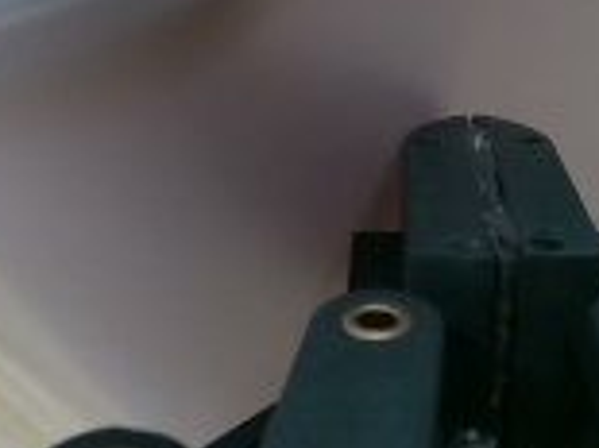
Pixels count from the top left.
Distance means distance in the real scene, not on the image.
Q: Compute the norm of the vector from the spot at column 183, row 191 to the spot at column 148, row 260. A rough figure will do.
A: approx. 1 cm
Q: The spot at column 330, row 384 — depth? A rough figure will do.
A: approx. 7 cm
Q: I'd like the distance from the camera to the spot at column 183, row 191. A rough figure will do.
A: approx. 8 cm
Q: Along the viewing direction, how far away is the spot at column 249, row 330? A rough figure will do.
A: approx. 10 cm
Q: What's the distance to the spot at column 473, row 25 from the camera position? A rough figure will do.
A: approx. 10 cm
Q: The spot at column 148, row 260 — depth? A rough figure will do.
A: approx. 9 cm
